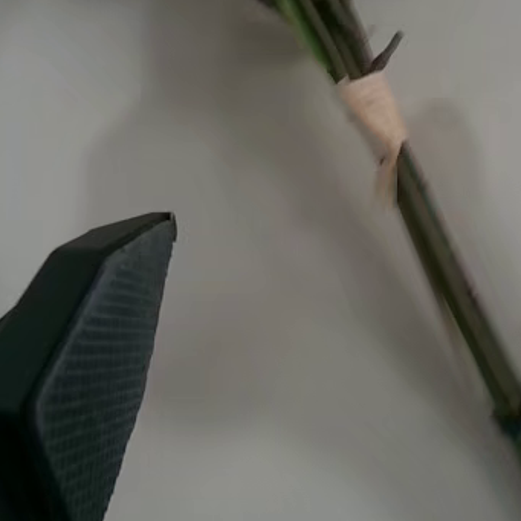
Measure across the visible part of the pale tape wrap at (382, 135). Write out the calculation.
Real span ≈ 1.0 cm
Opposite edges: (367, 142), (406, 127)
Apparent span = sqrt((406 - 367)^2 + (142 - 127)^2) = 42 px
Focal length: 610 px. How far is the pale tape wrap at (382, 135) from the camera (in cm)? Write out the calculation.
Depth = focal length * real span / apparent span = 610 * 1.0 / 42 = 14.5 cm
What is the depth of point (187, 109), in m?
0.180
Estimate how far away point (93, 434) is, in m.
0.069
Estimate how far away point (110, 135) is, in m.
0.182
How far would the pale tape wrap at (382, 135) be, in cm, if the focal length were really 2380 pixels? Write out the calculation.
Depth = focal length * real span / apparent span = 2380 * 1.0 / 42 = 56.7 cm
